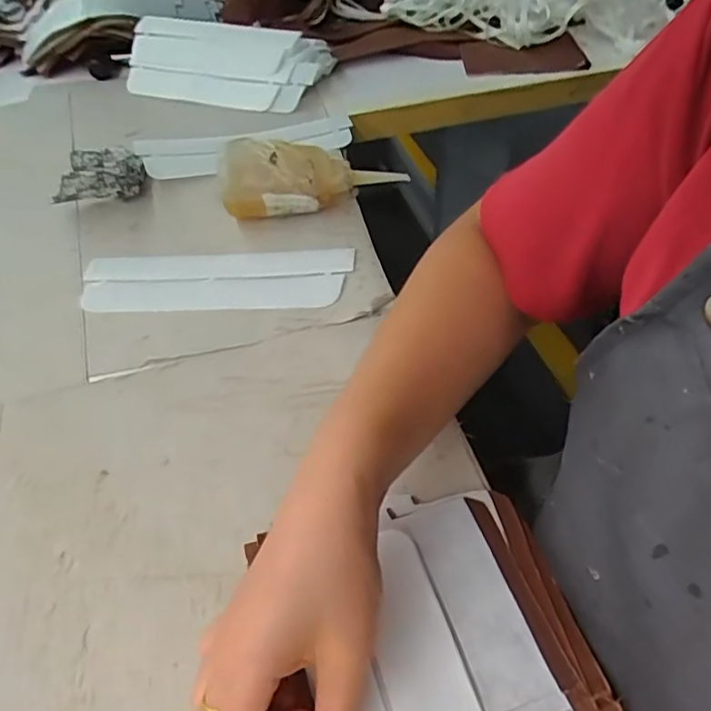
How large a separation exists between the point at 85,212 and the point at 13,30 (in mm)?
470

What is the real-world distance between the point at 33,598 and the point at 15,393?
0.517ft

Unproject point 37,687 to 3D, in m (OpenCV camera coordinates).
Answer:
(-0.155, 0.162, 0.284)

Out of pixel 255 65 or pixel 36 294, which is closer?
pixel 36 294

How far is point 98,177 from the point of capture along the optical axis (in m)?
0.554

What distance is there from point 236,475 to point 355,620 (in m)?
0.151

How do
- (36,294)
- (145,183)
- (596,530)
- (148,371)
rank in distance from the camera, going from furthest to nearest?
(145,183) → (36,294) → (148,371) → (596,530)

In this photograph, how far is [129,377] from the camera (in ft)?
1.391

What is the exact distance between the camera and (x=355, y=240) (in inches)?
19.92

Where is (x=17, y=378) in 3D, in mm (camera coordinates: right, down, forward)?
(-244, 17, 420)

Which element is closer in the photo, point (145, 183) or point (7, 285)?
point (7, 285)

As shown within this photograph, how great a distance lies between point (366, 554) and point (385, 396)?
0.247 ft

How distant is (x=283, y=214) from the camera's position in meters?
0.526

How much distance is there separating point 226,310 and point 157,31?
487mm

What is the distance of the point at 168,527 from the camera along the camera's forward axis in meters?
0.339

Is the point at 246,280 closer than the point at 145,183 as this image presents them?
Yes

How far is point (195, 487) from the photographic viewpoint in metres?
0.356

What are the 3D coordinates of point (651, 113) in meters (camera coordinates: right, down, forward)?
(0.117, -0.096, 0.231)

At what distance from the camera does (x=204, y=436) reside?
1.250 ft

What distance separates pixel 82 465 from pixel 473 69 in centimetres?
61.4

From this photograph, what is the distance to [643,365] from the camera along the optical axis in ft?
0.701

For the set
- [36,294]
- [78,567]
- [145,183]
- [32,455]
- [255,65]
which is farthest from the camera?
[255,65]

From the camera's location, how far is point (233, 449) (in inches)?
14.63
